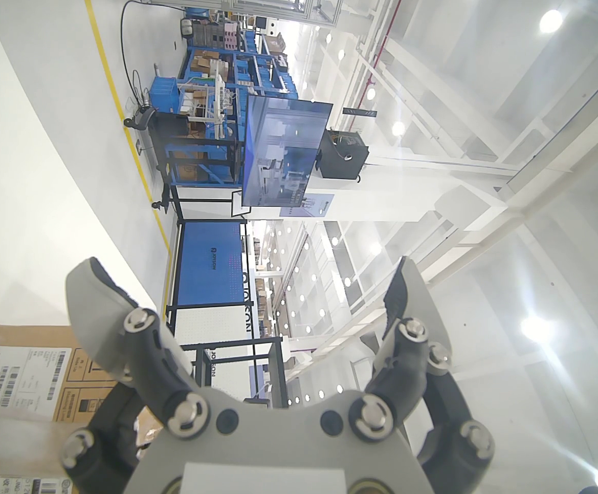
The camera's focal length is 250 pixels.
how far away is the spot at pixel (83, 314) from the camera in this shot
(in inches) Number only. 2.9
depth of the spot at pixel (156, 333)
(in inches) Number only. 3.0
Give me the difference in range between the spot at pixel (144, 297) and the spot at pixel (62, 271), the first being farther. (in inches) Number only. 13.8
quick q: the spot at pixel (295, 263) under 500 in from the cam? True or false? True.
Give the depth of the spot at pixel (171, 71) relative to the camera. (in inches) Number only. 133.6
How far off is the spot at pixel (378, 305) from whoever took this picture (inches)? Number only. 187.6
